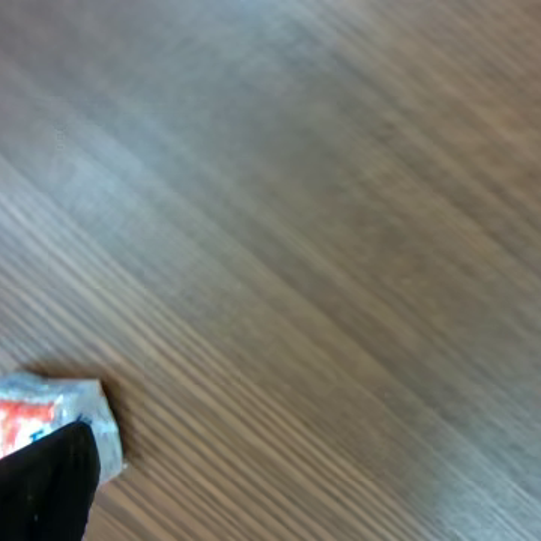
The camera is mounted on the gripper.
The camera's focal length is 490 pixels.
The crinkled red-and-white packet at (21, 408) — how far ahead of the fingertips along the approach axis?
Still 3.7 inches.
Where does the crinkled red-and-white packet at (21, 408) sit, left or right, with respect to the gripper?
My answer: left.
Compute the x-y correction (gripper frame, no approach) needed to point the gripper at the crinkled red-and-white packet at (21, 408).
The gripper should go 5.4 inches to the left and 2.9 inches down.
